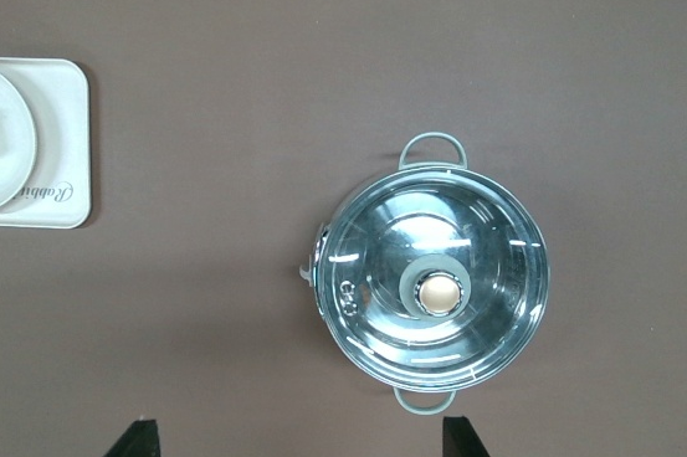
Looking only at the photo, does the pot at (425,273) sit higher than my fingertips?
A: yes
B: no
A
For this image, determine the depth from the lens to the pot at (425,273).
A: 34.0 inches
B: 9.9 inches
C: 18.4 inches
C
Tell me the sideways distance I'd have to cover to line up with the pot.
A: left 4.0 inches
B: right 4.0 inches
B
